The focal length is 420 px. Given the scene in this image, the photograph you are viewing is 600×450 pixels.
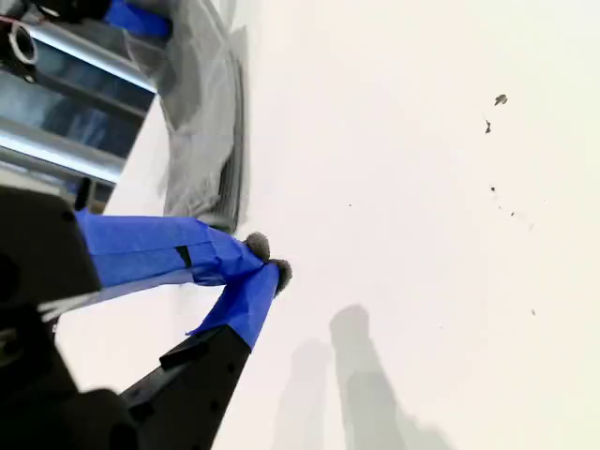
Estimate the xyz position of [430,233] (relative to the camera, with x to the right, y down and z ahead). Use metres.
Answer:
(0.042, 0.003, 0.140)

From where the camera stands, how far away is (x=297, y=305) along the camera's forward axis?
189 mm

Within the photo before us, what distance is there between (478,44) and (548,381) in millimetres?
111

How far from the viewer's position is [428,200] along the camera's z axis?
14.5cm

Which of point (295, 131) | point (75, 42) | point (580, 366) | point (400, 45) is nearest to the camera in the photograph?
point (580, 366)

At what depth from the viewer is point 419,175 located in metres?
0.152

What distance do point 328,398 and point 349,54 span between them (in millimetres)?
166

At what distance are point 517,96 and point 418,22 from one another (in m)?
0.071

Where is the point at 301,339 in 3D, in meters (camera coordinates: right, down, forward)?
(-0.001, 0.049, 0.178)

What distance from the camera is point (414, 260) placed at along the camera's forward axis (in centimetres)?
14.2

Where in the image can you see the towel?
[202, 141]

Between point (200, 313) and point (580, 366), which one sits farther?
point (200, 313)

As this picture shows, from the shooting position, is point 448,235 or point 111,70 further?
point 111,70

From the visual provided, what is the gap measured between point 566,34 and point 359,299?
10.5cm

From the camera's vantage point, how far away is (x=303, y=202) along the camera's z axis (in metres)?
0.213

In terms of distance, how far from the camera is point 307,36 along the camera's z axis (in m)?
0.270

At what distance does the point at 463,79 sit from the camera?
0.488ft

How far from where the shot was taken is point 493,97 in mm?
136
